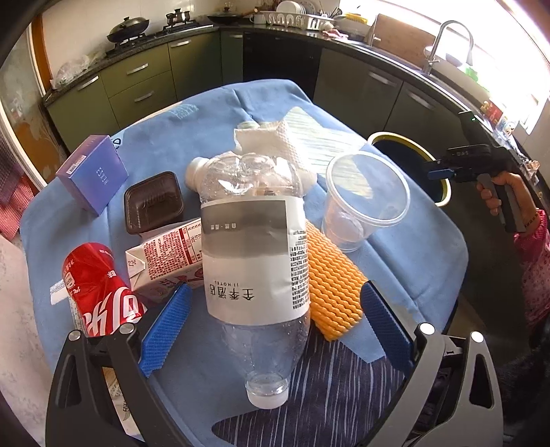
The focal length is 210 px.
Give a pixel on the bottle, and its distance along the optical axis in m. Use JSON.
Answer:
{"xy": [252, 241], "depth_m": 0.108}

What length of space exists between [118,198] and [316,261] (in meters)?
0.27

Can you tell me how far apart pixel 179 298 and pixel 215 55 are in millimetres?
1708

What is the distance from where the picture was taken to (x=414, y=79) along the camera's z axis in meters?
0.50

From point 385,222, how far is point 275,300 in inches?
4.41

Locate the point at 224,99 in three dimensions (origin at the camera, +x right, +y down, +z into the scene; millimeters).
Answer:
(-89, -238, 337)

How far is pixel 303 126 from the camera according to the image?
0.33m

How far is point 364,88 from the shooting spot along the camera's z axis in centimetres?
69.3

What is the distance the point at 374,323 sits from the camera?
0.289 feet

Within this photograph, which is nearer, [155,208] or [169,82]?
[155,208]

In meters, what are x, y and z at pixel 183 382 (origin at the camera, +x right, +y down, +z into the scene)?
(-0.080, 0.139, 0.139)

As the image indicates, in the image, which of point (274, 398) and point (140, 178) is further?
point (140, 178)

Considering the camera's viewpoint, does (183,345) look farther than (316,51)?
No

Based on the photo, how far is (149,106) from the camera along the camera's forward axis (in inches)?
43.55

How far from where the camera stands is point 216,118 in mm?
325

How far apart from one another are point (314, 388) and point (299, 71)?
1.20 meters

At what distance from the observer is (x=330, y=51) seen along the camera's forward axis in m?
0.67

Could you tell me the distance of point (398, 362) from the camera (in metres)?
0.06
